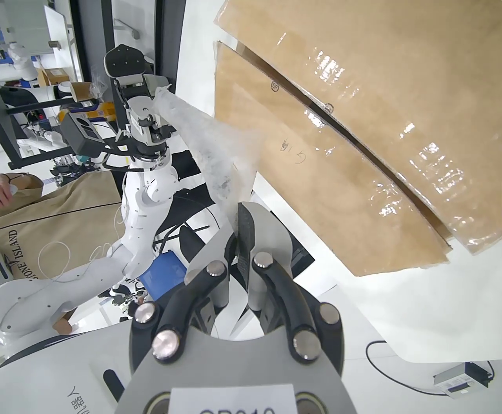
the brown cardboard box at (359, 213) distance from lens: 19.6 centimetres
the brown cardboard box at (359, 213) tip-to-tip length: 31.0 centimetres
